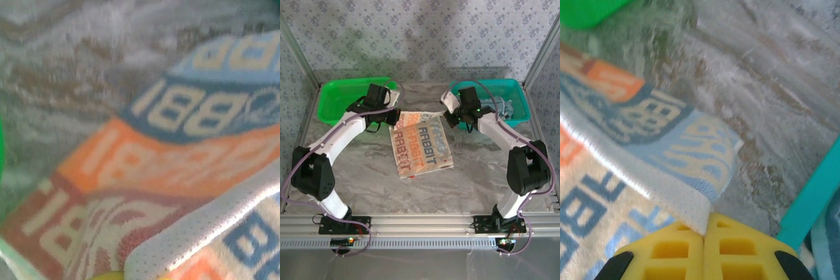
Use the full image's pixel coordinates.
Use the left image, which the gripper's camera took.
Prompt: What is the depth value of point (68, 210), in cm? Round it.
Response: 24 cm

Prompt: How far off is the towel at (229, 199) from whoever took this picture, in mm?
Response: 93 mm

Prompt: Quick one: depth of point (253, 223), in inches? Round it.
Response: 11 in

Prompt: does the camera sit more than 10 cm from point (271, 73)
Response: Yes

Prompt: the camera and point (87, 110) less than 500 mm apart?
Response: Yes

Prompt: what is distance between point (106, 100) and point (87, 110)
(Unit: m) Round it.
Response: 0.02 m

